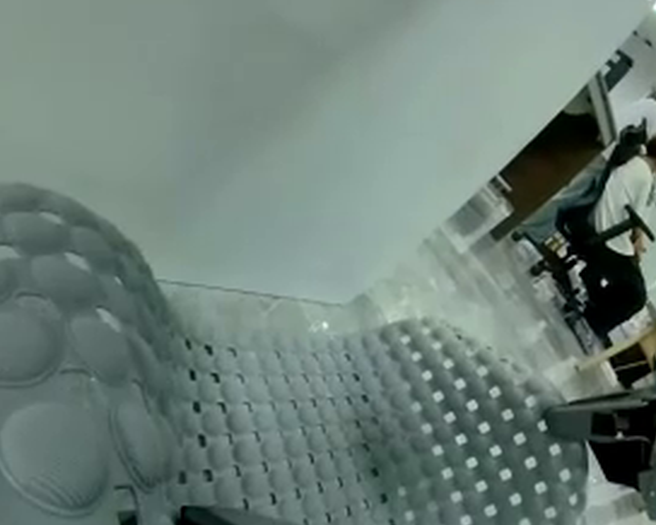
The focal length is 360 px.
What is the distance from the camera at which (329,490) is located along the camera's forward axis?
302 mm

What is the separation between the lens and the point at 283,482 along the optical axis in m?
0.273

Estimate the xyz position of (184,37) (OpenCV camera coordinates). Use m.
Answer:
(-0.071, -0.136, 0.192)

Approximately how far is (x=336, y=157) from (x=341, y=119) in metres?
0.036

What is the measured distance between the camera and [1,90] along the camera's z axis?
146mm

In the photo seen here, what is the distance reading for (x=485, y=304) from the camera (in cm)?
106.4

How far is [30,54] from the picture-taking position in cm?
14.5

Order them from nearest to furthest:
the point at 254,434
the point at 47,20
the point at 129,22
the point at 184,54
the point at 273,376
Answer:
the point at 47,20, the point at 129,22, the point at 184,54, the point at 254,434, the point at 273,376

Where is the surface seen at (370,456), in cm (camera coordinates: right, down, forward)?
(5.6, 19.9, 36.8)

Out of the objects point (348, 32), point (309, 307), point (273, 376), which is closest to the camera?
point (348, 32)

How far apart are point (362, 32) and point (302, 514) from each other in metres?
0.364

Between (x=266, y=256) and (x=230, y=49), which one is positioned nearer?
(x=230, y=49)

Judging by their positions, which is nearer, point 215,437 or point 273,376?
point 215,437

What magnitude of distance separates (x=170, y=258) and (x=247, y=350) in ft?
0.381

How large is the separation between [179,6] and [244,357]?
28.4 cm

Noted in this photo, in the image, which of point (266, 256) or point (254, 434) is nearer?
point (254, 434)

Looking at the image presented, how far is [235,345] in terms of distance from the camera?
0.336 m

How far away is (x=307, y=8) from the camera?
217 mm

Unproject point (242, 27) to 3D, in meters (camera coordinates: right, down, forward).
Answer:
(-0.040, -0.143, 0.206)

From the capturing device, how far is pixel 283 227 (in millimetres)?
355

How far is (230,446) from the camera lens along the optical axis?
26.0 centimetres

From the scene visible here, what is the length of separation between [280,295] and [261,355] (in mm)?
101

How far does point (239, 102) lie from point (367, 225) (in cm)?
20.9
